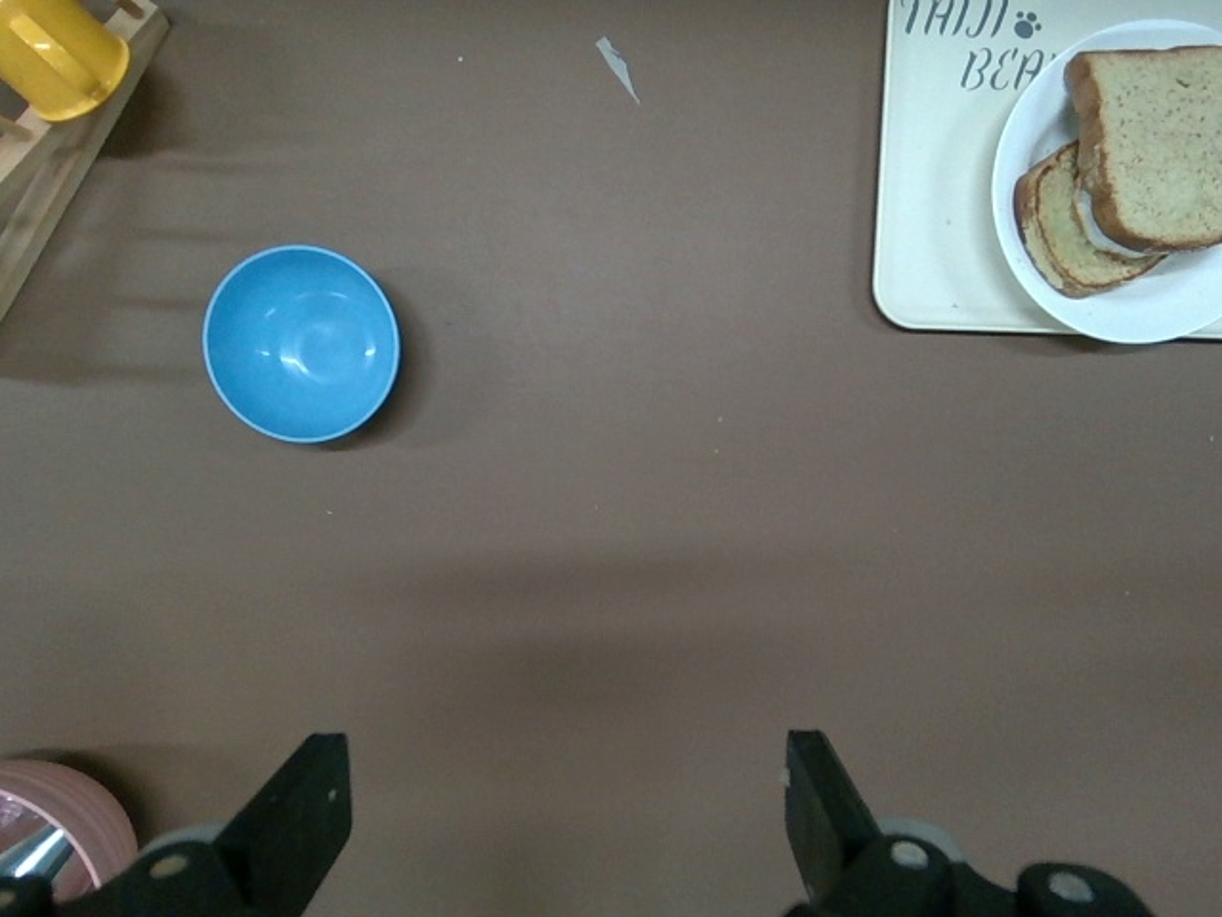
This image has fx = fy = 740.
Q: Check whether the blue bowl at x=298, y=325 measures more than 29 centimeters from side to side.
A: Nope
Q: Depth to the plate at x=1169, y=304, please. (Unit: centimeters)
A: 56.1
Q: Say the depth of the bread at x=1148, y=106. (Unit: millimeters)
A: 501
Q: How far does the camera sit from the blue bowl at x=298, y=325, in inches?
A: 21.4
